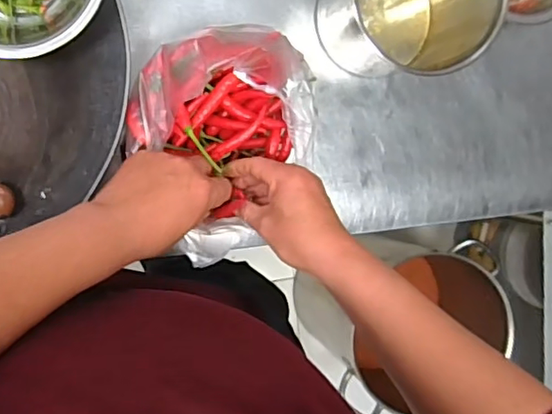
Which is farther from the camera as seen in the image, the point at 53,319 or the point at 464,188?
the point at 464,188

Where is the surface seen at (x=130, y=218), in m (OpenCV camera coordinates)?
(-0.109, 0.009, 0.384)

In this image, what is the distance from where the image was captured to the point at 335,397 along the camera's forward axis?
401mm

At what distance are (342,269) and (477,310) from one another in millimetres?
973

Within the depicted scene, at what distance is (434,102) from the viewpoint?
0.675 m

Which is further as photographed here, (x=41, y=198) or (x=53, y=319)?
(x=41, y=198)

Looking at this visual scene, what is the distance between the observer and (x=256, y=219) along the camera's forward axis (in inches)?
19.15

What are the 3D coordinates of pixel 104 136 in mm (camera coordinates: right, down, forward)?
(-161, -66, 474)

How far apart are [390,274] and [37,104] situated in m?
0.334

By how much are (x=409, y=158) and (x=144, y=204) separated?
0.379 meters

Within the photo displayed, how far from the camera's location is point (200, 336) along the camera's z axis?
1.101ft

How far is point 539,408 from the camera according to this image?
403mm

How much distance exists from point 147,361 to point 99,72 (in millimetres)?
284

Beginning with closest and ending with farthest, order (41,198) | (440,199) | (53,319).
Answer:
(53,319) < (41,198) < (440,199)

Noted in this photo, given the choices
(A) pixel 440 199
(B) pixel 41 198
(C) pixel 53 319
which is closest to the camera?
(C) pixel 53 319

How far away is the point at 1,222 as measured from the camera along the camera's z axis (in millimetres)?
453

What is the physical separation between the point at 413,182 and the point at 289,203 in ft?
0.851

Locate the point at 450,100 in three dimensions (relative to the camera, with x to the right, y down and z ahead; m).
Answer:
(0.197, -0.128, 0.682)

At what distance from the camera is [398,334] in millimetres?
427

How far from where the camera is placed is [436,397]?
0.419 meters

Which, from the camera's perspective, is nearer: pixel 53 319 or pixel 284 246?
pixel 53 319

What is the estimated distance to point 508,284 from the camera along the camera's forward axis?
1.377m

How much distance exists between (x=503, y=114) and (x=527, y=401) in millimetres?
401
